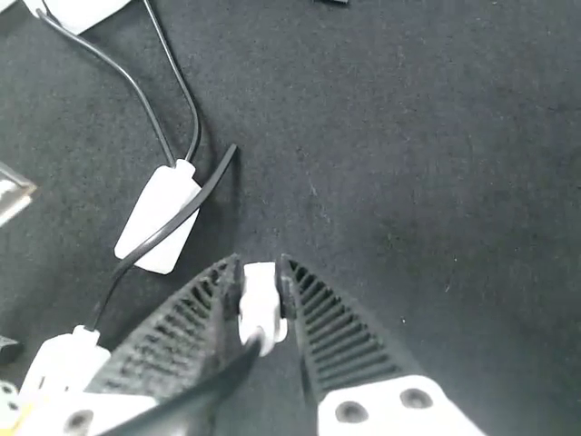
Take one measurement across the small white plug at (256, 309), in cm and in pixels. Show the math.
True size: about 1.2 cm
Endpoints: (239, 311), (280, 308)
Apparent size = sqrt((280 - 239)^2 + (311 - 308)^2) = 41 px
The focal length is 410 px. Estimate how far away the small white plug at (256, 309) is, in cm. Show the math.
Distance = focal length * true size / apparent size = 410 * 1.2 / 41 = 12.0 cm
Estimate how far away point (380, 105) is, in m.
0.231
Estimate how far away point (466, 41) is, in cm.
23.7
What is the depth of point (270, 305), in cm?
11.8
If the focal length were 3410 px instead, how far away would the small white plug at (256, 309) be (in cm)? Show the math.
Distance = focal length * true size / apparent size = 3410 * 1.2 / 41 = 99.8 cm
